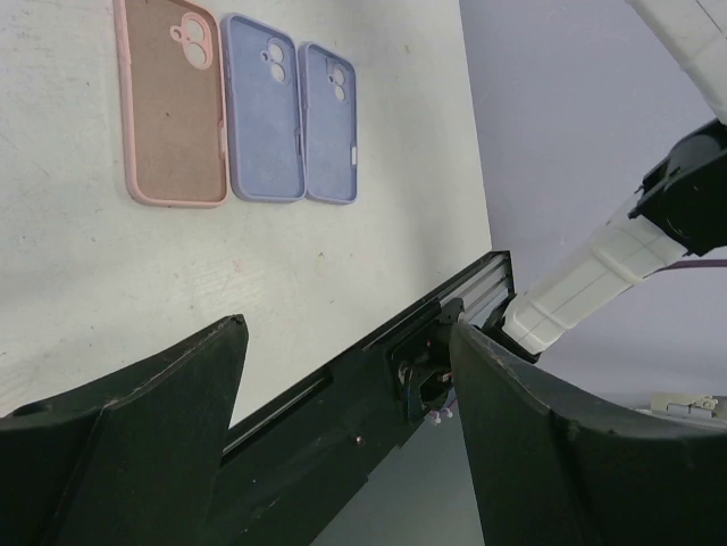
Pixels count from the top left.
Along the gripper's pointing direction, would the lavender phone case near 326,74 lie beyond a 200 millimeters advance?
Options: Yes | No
Yes
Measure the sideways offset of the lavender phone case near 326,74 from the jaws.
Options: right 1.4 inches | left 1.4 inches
left 1.4 inches
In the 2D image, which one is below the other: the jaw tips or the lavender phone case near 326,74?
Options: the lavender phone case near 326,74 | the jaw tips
the jaw tips
